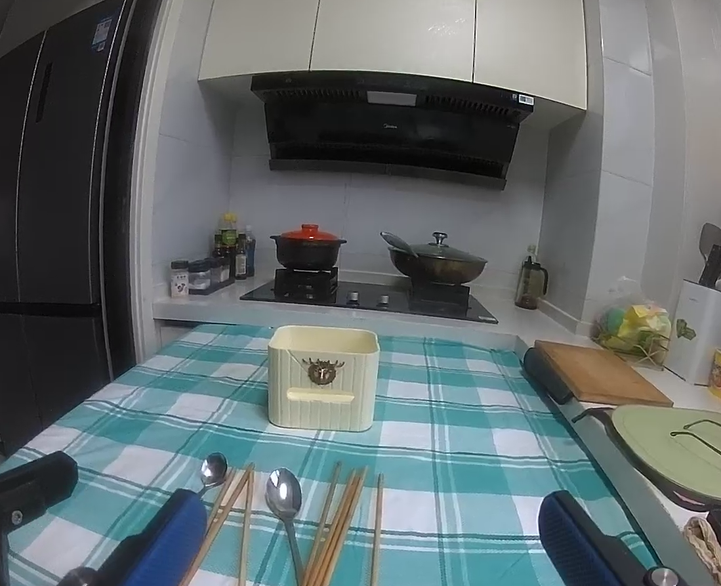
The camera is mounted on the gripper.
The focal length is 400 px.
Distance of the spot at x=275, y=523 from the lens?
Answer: 14.2 inches
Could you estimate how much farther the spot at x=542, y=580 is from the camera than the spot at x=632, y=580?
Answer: 9.0 inches
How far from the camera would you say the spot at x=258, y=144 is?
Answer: 60.0 inches
